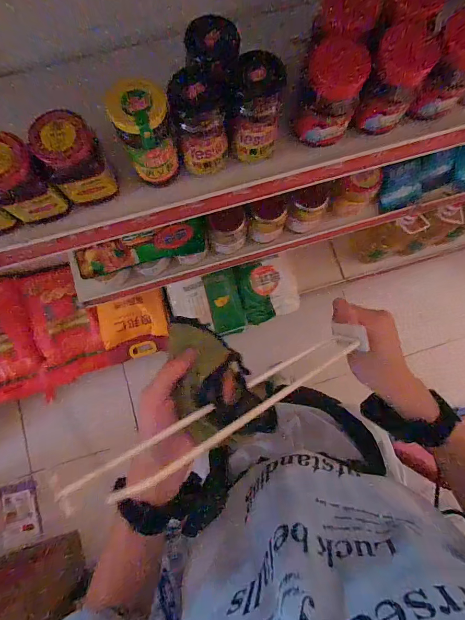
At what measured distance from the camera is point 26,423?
4.873ft

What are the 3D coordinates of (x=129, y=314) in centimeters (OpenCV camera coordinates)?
(-39.3, 1.9, 117.9)

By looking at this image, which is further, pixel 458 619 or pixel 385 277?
pixel 385 277

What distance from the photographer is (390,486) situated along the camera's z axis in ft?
1.190

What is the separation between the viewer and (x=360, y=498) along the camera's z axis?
0.333m

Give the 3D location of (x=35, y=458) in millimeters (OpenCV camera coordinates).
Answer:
(-969, 728, 1521)

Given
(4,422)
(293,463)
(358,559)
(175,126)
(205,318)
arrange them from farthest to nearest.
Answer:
(4,422) → (205,318) → (175,126) → (293,463) → (358,559)

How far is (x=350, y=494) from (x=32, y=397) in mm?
1466

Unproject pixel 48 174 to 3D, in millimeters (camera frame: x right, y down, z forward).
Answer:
(-224, -165, 377)

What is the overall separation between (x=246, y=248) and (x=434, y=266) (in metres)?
1.075

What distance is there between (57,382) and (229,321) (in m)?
0.763

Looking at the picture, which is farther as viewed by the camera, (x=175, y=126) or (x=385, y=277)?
(x=385, y=277)

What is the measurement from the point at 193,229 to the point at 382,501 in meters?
0.541

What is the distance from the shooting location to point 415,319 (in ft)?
5.243

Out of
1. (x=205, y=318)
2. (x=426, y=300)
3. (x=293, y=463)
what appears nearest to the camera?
(x=293, y=463)

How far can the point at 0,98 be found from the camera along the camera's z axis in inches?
20.67

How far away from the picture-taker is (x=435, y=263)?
138.4 cm

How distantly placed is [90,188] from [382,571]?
509 mm

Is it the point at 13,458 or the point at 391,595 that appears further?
the point at 13,458

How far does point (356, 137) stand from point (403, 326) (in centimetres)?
141.1

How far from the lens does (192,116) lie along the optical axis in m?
0.385

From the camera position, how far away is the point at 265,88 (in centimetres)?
39.2

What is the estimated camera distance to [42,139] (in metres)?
0.355
